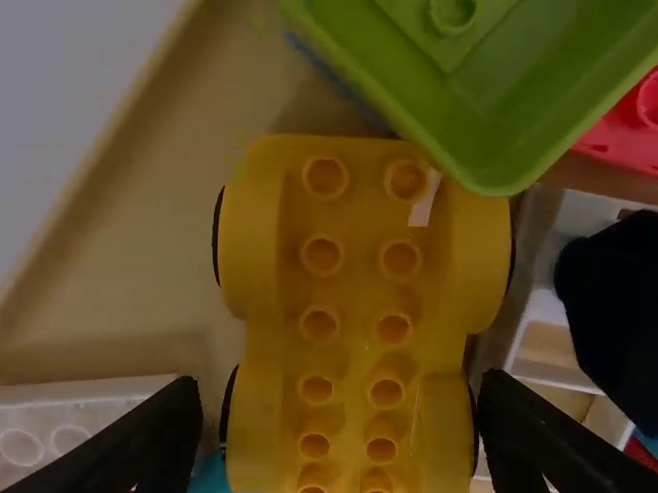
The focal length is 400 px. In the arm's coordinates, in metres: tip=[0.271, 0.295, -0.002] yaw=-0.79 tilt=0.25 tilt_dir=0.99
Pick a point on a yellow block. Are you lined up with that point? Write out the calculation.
Yellow block: pixel (360, 303)
Where the gripper would land: (339, 395)
Gap right in the image ≈ 0.005 m
Gap up in the image ≈ 0.026 m
Image right, in the arm's axes = (cos(yaw), sin(yaw)) = (cos(-0.79), sin(-0.79)) = (0.704, -0.710)
Image up, in the arm's axes = (-sin(yaw), cos(yaw)) = (0.710, 0.704)
Move = gap right · image right + gap up · image up = 0.005 · (0.704, -0.710) + 0.026 · (0.710, 0.704) = (0.022, 0.015) m
New position = tip + move = (0.271, 0.295) + (0.022, 0.015) = (0.293, 0.310) m
Distance to move = √(0.022² + 0.015²) = 0.027 m
Lined up (within 0.02 m)? 0.027 ≥ 0.02, so no
